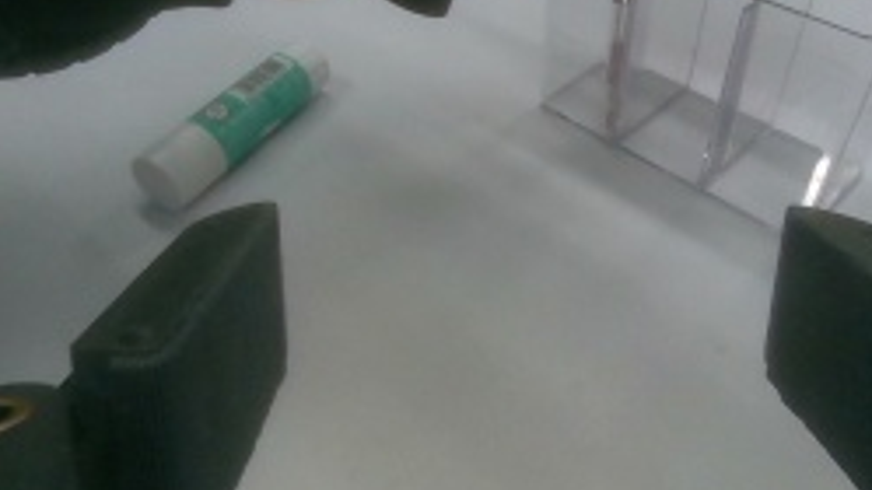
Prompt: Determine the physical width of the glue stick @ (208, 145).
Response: 25 millimeters

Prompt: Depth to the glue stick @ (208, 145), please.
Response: 295 millimeters

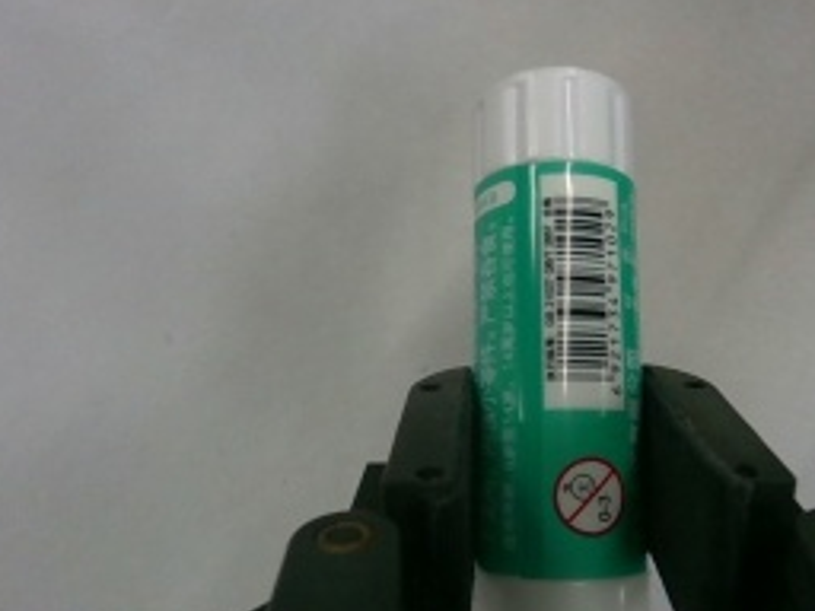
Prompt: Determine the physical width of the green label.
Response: 20 millimeters

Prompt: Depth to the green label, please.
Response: 82 millimeters

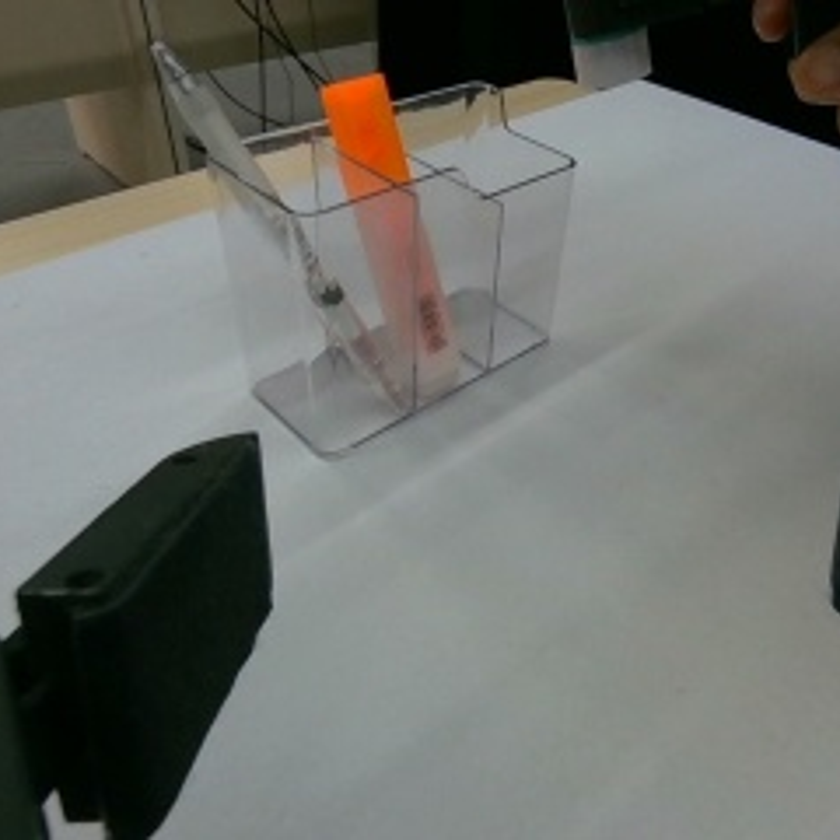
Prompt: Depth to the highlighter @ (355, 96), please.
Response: 265 millimeters

